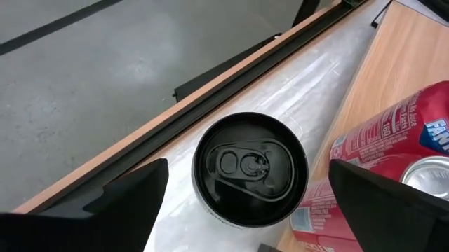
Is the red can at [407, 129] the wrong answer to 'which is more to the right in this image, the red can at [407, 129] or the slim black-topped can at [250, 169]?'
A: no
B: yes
A: no
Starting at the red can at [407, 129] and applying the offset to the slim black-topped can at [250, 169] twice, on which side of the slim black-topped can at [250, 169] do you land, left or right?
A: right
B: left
B: left
